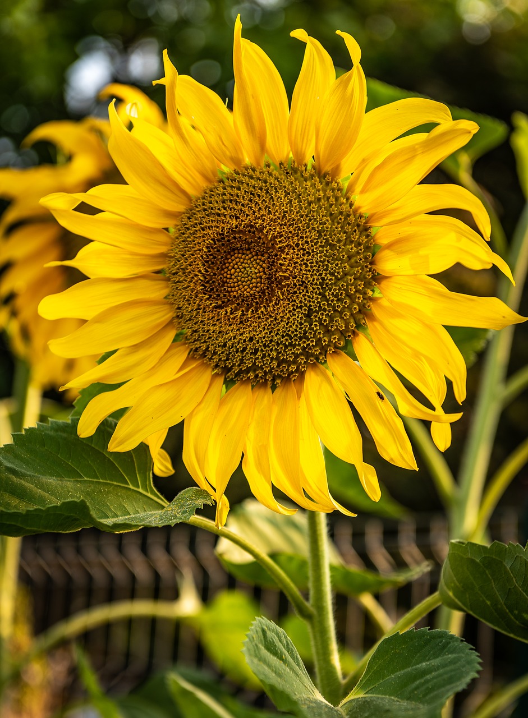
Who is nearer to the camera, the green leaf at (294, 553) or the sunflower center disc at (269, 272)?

the sunflower center disc

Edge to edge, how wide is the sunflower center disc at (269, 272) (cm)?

10.5 cm

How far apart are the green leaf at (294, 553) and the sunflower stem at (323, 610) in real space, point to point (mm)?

147 mm

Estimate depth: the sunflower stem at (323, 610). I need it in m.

0.511 m

